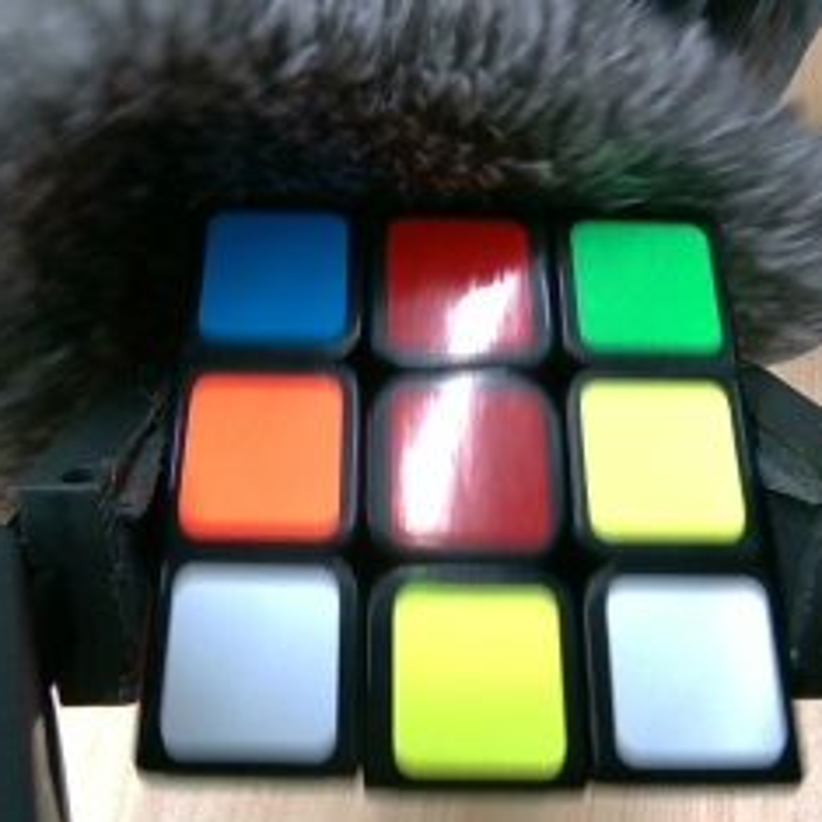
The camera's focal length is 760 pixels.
- How far should the jaws open to grab the puzzle cube near (459, 487) (cm)?
- 6 centimeters
- How far is the puzzle cube near (459, 487) from where the picture was taken (cm)?
- 8 centimeters
